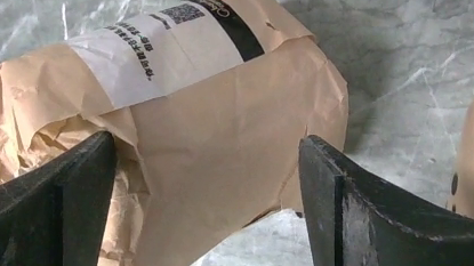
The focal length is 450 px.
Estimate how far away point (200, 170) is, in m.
0.154
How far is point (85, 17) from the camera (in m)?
0.333
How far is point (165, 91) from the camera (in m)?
0.152
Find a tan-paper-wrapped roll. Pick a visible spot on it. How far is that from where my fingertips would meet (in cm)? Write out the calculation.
Where the fingertips would meet: at (216, 137), depth: about 14.9 cm
Tan-paper-wrapped roll: at (208, 87), depth: about 16.0 cm
Ahead = object depth - fingertip depth = 16.0 - 14.9 = 1.1 cm
Right of the fingertips: about -0.3 cm
Down from the fingertips: about -1.7 cm
Total distance = sqrt(ahead^2 + right^2 + down^2) = sqrt(1.1^2 + (-0.3)^2 + (-1.7)^2) = 2.0 cm
